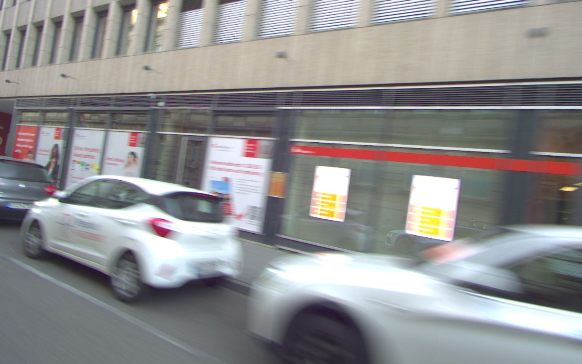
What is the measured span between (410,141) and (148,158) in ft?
26.9

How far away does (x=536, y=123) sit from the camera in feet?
19.9

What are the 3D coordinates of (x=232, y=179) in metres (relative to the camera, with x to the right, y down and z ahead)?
(-1.64, -0.07, 9.40)

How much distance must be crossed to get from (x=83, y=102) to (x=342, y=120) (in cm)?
1088

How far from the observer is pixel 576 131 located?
7000 millimetres

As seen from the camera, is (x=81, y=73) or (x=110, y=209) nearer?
(x=110, y=209)

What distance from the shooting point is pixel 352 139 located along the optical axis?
8483mm

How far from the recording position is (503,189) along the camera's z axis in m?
6.18

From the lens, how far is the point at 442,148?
676 cm

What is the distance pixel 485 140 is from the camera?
7.01 metres

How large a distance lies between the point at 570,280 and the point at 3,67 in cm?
2457

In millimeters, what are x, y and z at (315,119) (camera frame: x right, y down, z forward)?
(655, -1617, 9090)

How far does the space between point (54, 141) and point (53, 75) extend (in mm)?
2808

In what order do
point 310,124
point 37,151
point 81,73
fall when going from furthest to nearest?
point 37,151, point 81,73, point 310,124

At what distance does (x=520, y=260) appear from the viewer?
2.12 metres

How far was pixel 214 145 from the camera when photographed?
32.2 ft

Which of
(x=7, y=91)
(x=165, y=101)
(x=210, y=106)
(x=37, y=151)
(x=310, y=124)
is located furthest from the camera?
(x=7, y=91)

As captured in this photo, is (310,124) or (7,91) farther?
(7,91)

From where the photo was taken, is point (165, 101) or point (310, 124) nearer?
point (310, 124)

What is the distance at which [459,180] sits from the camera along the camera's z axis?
714 cm

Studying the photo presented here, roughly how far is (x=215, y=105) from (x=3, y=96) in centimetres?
1437

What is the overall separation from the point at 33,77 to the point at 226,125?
417 inches

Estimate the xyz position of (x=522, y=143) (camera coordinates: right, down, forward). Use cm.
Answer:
(420, -68, 614)
